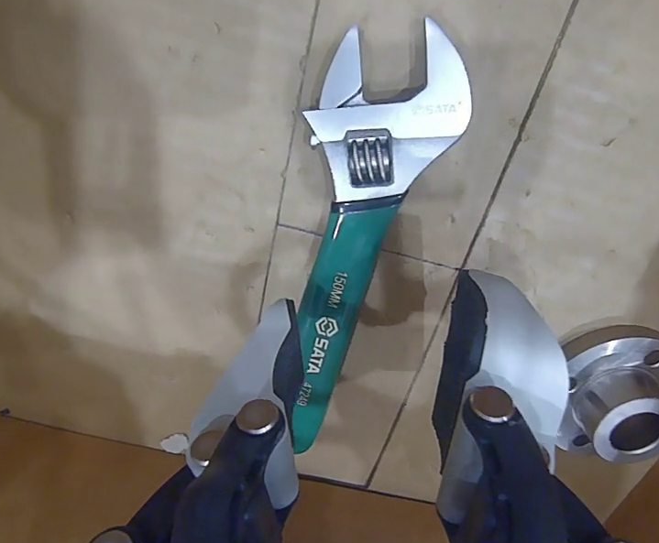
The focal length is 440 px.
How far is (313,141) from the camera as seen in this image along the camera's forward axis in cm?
11.8

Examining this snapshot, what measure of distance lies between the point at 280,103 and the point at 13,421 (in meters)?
0.17

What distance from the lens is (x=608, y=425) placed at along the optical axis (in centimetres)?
12.8

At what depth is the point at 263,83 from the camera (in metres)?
0.12

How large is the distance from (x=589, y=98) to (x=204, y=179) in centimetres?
10.7

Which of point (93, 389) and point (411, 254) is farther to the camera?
point (93, 389)

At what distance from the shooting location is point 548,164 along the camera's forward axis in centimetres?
11.9

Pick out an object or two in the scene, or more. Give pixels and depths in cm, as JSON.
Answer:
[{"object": "wrench", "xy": [378, 117], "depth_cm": 11.5}, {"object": "flange", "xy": [624, 396], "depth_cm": 12.7}]

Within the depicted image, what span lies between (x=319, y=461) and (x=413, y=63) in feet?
0.48

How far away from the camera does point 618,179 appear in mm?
118

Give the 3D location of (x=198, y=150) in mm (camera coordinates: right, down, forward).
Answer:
(-37, -32, 129)

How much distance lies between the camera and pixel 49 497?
158mm

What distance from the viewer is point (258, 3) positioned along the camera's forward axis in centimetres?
11.2

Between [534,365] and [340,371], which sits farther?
[340,371]

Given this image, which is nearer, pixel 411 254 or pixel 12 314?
pixel 411 254

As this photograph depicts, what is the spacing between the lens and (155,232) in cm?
14.1

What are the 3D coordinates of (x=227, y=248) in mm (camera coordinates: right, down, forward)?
(-32, -6, 140)

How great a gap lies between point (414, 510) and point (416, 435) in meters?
0.04
